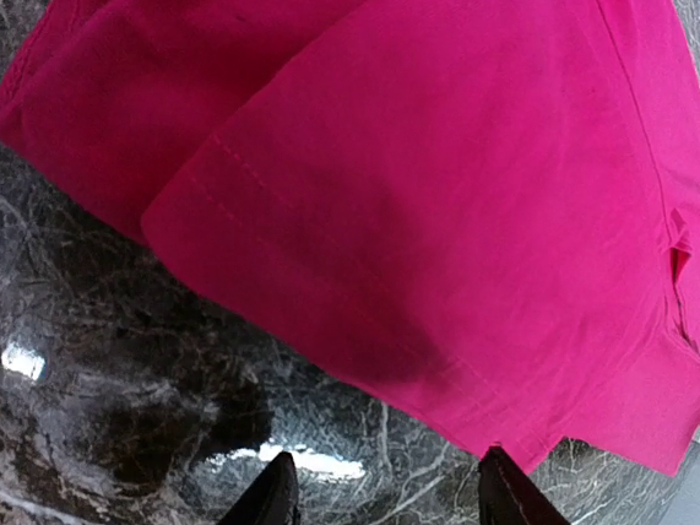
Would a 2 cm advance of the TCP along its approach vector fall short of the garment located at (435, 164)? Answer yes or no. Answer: Yes.
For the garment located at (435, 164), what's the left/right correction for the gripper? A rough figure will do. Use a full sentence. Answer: Lining my fingers up with the garment located at (435, 164) takes a sideways move of 1 cm to the right.
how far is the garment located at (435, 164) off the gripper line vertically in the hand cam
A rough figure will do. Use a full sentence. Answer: In end-effector coordinates, the vertical delta from the gripper's pointing axis to the garment located at (435, 164) is 7 cm up.
